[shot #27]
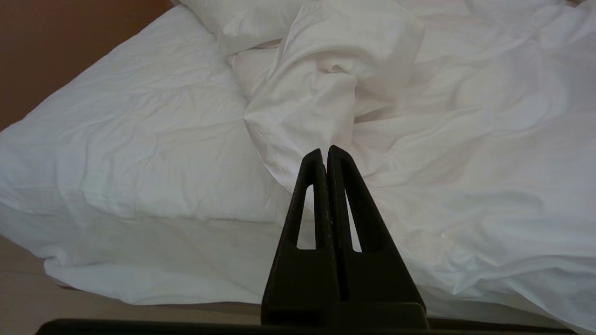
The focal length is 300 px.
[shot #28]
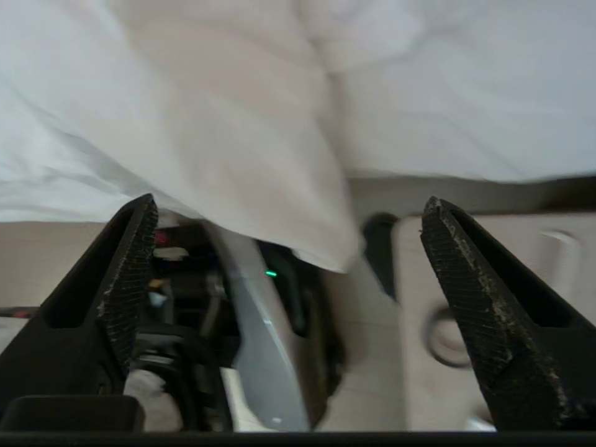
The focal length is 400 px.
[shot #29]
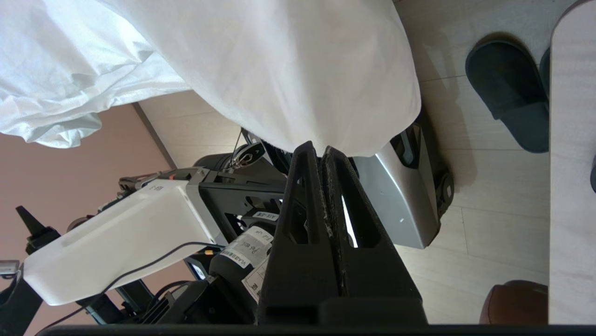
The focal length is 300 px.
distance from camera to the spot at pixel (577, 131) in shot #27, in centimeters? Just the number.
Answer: 41.5
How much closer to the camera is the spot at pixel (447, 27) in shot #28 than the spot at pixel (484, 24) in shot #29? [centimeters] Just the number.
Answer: 39.7
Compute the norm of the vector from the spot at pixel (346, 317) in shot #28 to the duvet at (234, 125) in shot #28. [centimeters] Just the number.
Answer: 90.6
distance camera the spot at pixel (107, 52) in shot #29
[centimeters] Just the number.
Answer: 39.0
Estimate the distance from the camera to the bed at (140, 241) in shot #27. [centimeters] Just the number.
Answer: 46.9
